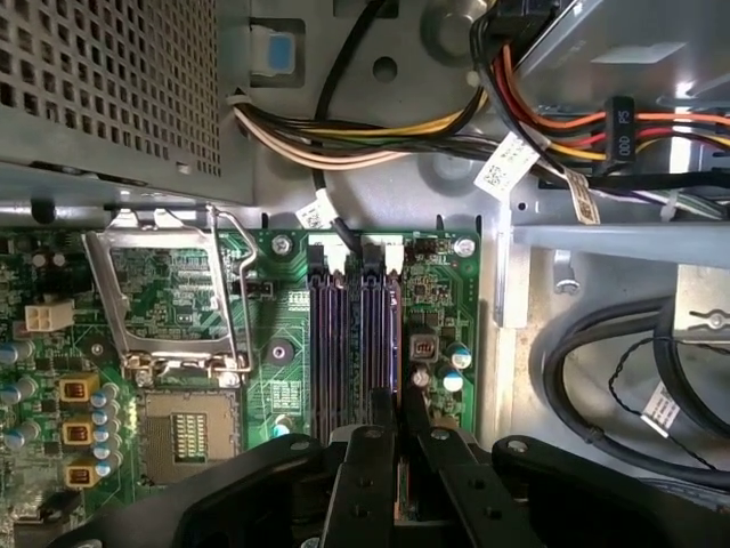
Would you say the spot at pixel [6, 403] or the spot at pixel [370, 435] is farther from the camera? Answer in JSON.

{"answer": "spot at pixel [6, 403]"}

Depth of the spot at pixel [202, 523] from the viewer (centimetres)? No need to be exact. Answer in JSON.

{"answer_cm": 8}

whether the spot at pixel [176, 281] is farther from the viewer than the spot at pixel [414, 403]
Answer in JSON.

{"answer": true}

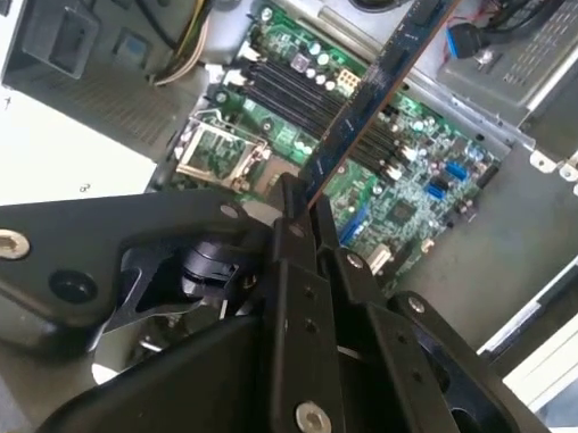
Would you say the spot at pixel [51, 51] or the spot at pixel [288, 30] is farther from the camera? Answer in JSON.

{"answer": "spot at pixel [288, 30]"}

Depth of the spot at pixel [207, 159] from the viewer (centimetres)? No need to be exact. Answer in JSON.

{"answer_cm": 39}

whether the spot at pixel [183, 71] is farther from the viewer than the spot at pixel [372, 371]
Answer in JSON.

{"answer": true}

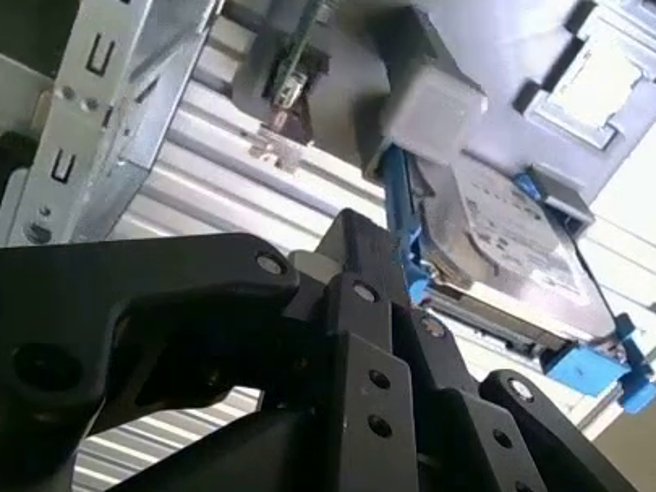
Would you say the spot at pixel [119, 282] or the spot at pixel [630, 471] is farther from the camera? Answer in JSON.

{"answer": "spot at pixel [630, 471]"}

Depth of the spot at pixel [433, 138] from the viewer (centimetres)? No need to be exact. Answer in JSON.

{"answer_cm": 22}

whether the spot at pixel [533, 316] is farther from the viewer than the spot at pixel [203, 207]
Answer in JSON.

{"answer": false}

